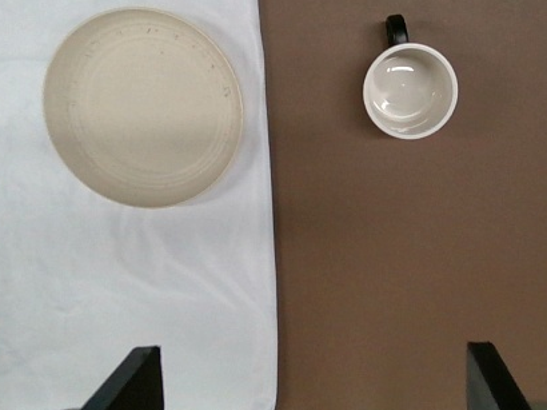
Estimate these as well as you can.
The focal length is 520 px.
Relative to the gripper's fingertips, the dark loop handle located at <396, 32> is positioned sixty-five millimetres to the right, one hundred fifty-four millimetres up and four hundred one millimetres forward.
